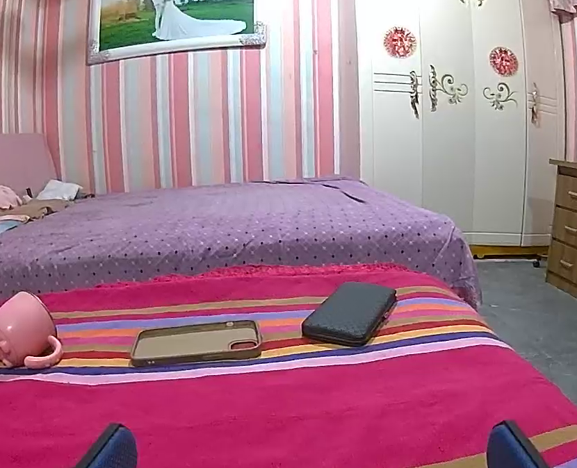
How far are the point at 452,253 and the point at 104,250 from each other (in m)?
1.041

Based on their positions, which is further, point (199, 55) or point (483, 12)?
point (199, 55)

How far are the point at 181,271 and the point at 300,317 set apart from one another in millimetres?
740

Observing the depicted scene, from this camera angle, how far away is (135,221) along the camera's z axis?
1508 mm

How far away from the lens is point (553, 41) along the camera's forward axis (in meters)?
2.505

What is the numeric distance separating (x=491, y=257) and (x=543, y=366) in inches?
60.15

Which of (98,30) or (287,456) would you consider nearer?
(287,456)

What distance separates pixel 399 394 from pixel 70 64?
340.1cm

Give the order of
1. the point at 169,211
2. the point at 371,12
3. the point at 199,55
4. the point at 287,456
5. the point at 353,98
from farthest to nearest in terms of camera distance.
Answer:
the point at 199,55, the point at 353,98, the point at 371,12, the point at 169,211, the point at 287,456

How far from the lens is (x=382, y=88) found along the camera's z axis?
8.215 ft

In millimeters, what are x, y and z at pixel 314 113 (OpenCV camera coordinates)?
(184, -900, 3107)

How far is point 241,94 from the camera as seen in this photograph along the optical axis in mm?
3033

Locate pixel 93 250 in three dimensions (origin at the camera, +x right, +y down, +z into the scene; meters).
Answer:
(-0.585, 0.031, 1.201)

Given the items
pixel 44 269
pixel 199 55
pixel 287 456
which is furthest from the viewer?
pixel 199 55

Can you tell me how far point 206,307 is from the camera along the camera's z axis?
0.564 m

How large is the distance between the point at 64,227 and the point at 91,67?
1.940 metres

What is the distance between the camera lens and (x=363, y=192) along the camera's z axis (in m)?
1.975

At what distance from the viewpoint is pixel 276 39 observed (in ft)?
9.743

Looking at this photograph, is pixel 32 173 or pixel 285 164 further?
pixel 285 164

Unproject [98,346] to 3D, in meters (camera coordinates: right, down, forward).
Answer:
(-0.230, 0.127, 0.468)

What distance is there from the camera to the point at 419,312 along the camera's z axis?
0.533 meters

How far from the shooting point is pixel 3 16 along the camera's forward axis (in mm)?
2199

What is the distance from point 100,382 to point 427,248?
1.045m
